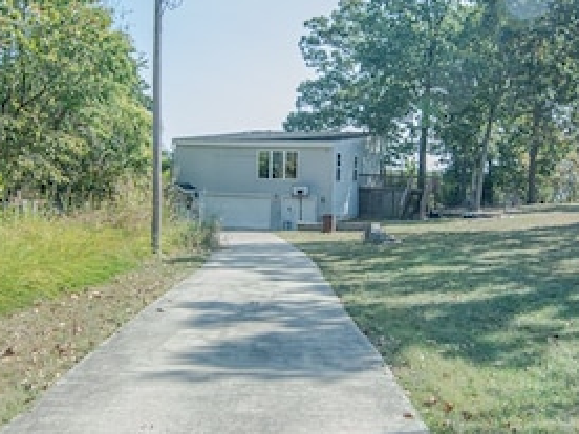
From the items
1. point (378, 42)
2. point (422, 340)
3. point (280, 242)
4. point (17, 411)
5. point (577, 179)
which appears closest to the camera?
point (17, 411)

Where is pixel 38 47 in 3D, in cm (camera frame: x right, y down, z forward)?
(-704, -480, 2052)

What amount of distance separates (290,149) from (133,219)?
15735 mm

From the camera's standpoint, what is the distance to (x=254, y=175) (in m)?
32.6

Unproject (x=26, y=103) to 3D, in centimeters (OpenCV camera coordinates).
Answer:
(-829, -358, 2300)

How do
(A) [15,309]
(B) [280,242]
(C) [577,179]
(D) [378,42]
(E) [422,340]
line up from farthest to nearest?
1. (C) [577,179]
2. (D) [378,42]
3. (B) [280,242]
4. (A) [15,309]
5. (E) [422,340]

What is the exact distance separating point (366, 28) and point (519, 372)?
35594mm

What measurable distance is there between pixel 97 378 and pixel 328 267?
28.2 ft

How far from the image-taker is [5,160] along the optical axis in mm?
21704

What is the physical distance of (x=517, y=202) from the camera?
136ft

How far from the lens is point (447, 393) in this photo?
5362 mm

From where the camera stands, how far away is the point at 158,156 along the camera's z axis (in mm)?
15324

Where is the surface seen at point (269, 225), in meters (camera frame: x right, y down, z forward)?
(-0.81, 0.39, 31.34)

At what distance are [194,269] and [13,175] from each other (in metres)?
10.6

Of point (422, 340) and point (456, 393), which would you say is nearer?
point (456, 393)

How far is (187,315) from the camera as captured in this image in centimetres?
882

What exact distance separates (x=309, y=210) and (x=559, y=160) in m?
18.8

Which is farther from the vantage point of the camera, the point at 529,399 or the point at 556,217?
the point at 556,217

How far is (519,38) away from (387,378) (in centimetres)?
2064

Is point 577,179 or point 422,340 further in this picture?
point 577,179

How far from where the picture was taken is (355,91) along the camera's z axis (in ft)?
139

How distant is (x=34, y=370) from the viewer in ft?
20.3

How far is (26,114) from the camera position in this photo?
22943 mm
